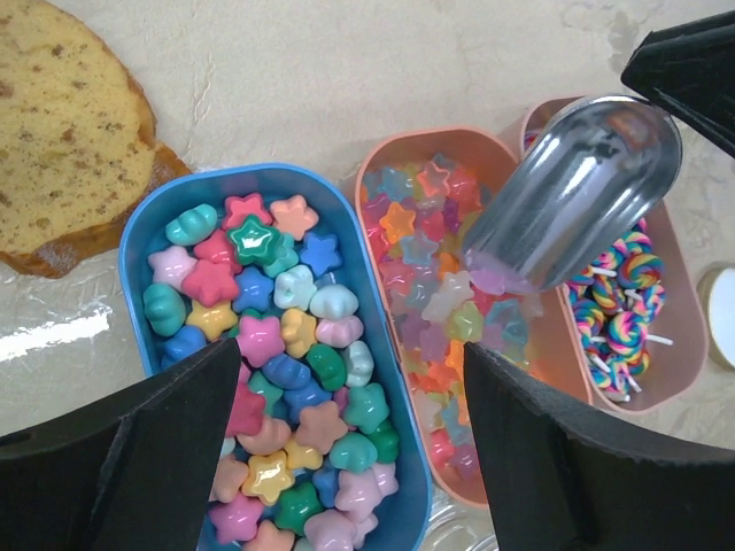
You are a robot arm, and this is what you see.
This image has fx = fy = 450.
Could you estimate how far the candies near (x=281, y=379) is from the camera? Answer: Seen from the camera, the candies near (x=281, y=379) lies at a depth of 205mm.
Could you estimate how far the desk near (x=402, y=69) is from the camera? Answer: Seen from the camera, the desk near (x=402, y=69) lies at a depth of 278mm.
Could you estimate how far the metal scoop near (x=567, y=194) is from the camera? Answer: Seen from the camera, the metal scoop near (x=567, y=194) lies at a depth of 193mm.
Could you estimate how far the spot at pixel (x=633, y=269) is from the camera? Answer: Seen from the camera, the spot at pixel (x=633, y=269) lies at a depth of 268mm.
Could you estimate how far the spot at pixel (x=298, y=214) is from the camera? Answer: Seen from the camera, the spot at pixel (x=298, y=214) lies at a depth of 221mm.
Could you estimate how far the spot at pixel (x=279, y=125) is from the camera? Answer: Seen from the camera, the spot at pixel (x=279, y=125) lies at a depth of 246mm.
